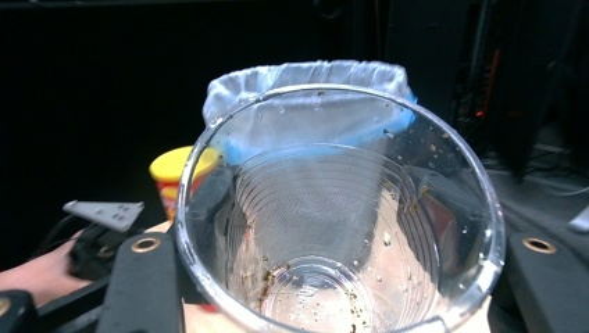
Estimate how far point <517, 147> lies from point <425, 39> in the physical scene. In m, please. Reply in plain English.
Point <517, 147> lies at a distance from point <425, 39> of about 0.774 m.
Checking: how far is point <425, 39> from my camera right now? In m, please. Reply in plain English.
The camera is separated from point <425, 39> by 1.459 m.
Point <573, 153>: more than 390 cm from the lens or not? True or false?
false
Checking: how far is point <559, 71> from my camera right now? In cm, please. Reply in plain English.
Measured from the camera, point <559, 71> is 130.5 cm away.
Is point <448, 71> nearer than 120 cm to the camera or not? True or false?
false
